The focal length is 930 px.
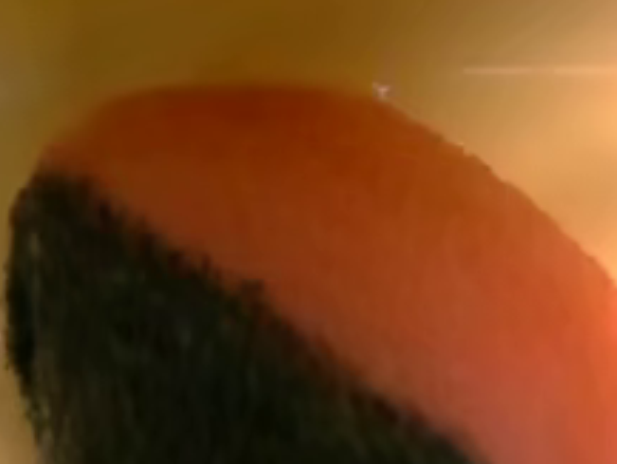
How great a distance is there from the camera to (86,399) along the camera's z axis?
70mm

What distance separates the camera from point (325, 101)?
0.266ft

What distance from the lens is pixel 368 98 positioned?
0.08 meters

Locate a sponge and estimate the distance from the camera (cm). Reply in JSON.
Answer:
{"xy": [413, 348], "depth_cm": 7.3}

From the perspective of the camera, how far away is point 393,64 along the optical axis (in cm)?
8.1

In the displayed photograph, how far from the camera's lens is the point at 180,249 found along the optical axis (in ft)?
0.23

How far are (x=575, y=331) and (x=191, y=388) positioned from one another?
0.110 ft

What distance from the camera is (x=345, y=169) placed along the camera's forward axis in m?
0.08

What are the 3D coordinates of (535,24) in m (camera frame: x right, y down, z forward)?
(0.017, -0.016, 0.079)

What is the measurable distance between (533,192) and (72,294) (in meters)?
0.04

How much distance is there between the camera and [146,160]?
2.88 inches

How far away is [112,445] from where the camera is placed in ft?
0.23

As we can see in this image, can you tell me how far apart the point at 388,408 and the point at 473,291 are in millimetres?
13

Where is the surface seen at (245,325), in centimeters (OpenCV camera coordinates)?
(-0.5, 0.7, 6.8)
